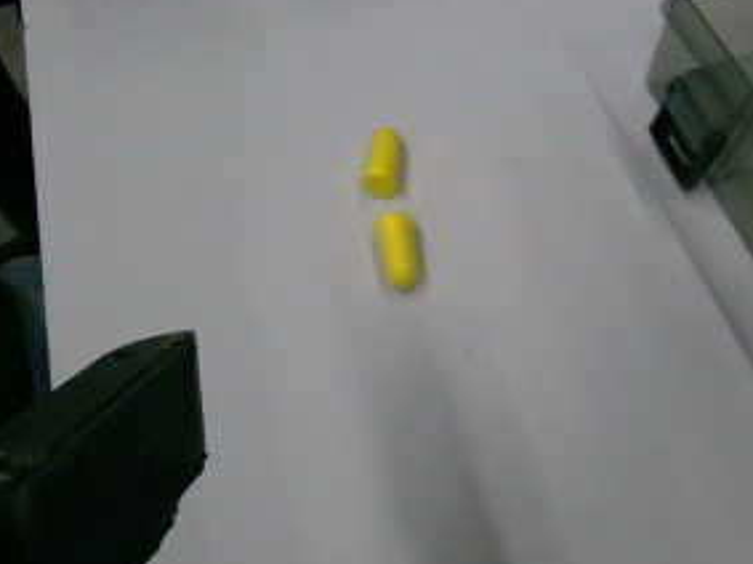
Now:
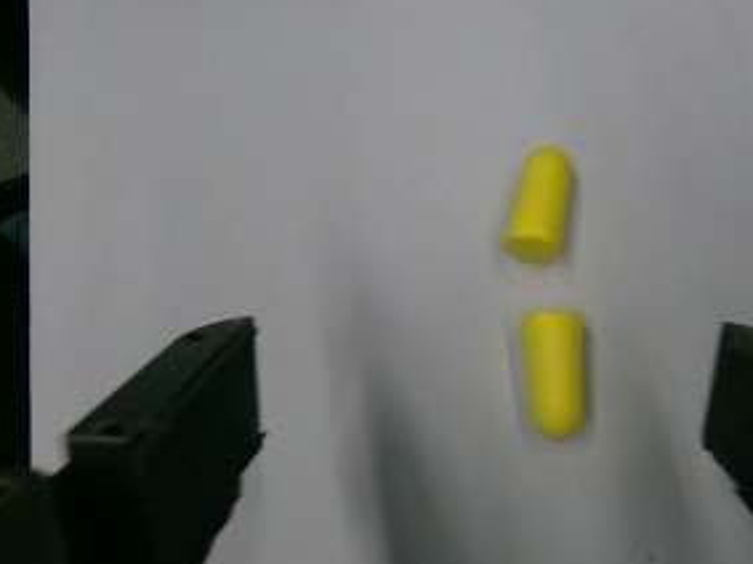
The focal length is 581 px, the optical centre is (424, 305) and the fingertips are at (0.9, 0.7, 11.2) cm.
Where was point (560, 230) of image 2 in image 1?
[395, 172]
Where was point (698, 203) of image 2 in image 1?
[480, 153]
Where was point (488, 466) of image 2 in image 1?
[363, 317]
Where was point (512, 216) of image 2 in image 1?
[364, 168]
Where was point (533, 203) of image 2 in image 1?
[376, 157]
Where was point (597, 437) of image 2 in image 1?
[430, 290]
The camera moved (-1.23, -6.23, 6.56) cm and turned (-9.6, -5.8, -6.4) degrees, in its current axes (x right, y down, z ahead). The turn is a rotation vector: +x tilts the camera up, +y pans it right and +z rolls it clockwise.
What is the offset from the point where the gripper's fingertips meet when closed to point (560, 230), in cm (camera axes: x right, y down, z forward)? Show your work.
In image 1: (395, 172)
Lens distortion: small
With the camera's turn undone = (395, 172) rotated by (9.6, 5.8, 6.4) degrees = (475, 65)
Parallax in y = 65 - 230 = -165 px
Pixels from centre = 65 - 305 = -240 px
Depth = (focal length · move down - pixels from centre · move ahead) / parallax = (581 · (-6.23) - (-240) · 6.56) / (-165) = (-3619.63 - (-1574.4)) / (-165) = -2045.23 / (-165) = 12.4 cm
Right of the camera = (x - centre x) · depth / focal length = (560 - 424) · 12.4 / 581 = 2.9 cm
Down from the camera = (y - centre y) · depth / focal length = (230 - 305) · 12.4 / 581 = -1.6 cm
Offset = (right, down, depth) - fingertips = (2.9, -1.6, 12.4) - (0.9, 0.7, 11.2) = (2.0, -2.3, 1.2) cm
If I closed now, would that point be between the fingertips? no
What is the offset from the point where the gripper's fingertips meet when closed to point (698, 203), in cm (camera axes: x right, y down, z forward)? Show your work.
In image 1: (480, 153)
Lens distortion: small
With the camera's turn undone = (480, 153) rotated by (9.6, 5.8, 6.4) degrees = (569, 51)
Parallax in y = 51 - 203 = -152 px
Pixels from centre = 51 - 305 = -254 px
Depth = (focal length · move down - pixels from centre · move ahead) / parallax = (581 · (-6.23) - (-254) · 6.56) / (-152) = (-3619.63 - (-1666.24)) / (-152) = -1953.39 / (-152) = 12.9 cm
Right of the camera = (x - centre x) · depth / focal length = (698 - 424) · 12.9 / 581 = 6.1 cm
Down from the camera = (y - centre y) · depth / focal length = (203 - 305) · 12.9 / 581 = -2.3 cm
Offset = (right, down, depth) - fingertips = (6.1, -2.3, 12.9) - (0.9, 0.7, 11.2) = (5.2, -3.0, 1.7) cm
If I closed now, would that point be between the fingertips? no
